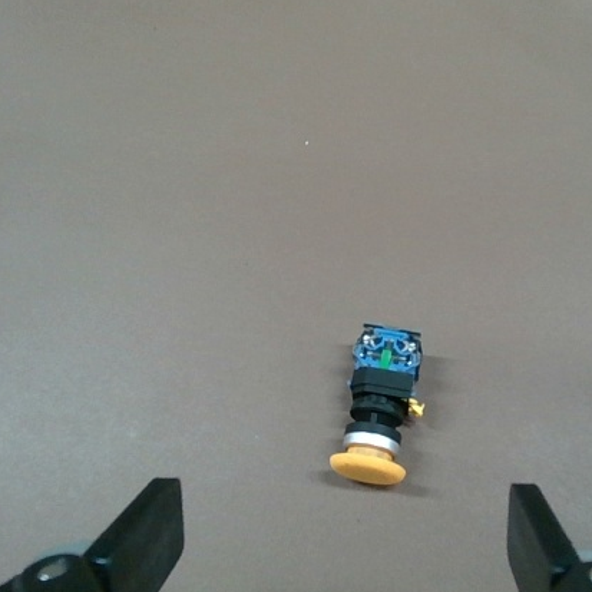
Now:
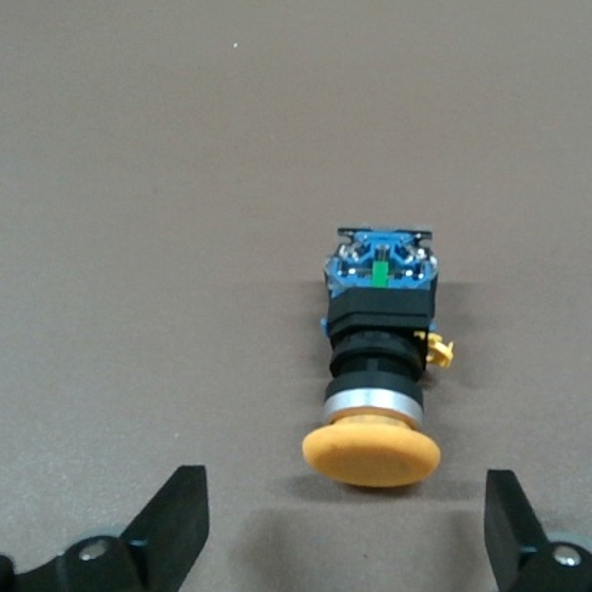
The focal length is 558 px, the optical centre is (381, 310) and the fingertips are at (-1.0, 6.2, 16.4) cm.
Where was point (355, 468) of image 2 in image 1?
[357, 474]
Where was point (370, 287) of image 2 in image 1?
[378, 368]
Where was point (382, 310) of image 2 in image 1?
[383, 384]
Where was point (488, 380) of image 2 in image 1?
[444, 425]
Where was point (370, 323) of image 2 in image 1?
[375, 391]
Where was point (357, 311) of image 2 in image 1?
[368, 383]
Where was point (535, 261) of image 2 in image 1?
[489, 348]
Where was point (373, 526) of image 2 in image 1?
[365, 504]
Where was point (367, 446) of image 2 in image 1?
[365, 466]
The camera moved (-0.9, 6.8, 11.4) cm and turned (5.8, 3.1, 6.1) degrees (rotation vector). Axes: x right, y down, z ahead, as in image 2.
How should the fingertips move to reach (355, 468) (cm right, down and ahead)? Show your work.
Match in image 1: (357, 474)
Lens distortion: small
Without the rotation = (357, 474) rotated by (-5.8, -3.1, -6.1) degrees = (347, 541)
Parallax in y = 541 - 468 = 73 px
Pixels from centre = 541 - 310 = 231 px
Depth = (focal length * move down - pixels from centre * move ahead) / parallax = (558 * 6.8 - 231 * 11.4) / 73 = (3794.4 - 2633.4) / 73 = 1161 / 73 = 15.9 cm
Right of the camera = (x - centre x) * depth / focal length = (355 - 381) * 15.9 / 558 = -0.7 cm
Down from the camera = (y - centre y) * depth / focal length = (468 - 310) * 15.9 / 558 = 4.5 cm
From the fingertips = (right, down, depth) - fingertips = (-0.7, 4.5, 15.9) - (-1.0, 6.2, 16.4) = (0.3, -1.7, -0.5) cm
Between the fingers? maybe
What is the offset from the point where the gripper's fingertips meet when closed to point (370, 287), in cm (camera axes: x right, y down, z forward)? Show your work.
Match in image 1: (378, 368)
Lens distortion: small
Without the rotation = (378, 368) rotated by (-5.8, -3.1, -6.1) degrees = (357, 428)
Parallax in y = 428 - 287 = 141 px
Pixels from centre = 428 - 310 = 118 px
Depth = (focal length * move down - pixels from centre * move ahead) / parallax = (558 * 6.8 - 118 * 11.4) / 141 = (3794.4 - 1345.2) / 141 = 2449.2 / 141 = 17.4 cm
Right of the camera = (x - centre x) * depth / focal length = (370 - 381) * 17.4 / 558 = -0.3 cm
Down from the camera = (y - centre y) * depth / focal length = (287 - 310) * 17.4 / 558 = -0.7 cm
From the fingertips = (right, down, depth) - fingertips = (-0.3, -0.7, 17.4) - (-1.0, 6.2, 16.4) = (0.7, -6.9, 1.0) cm
Between the fingers? no
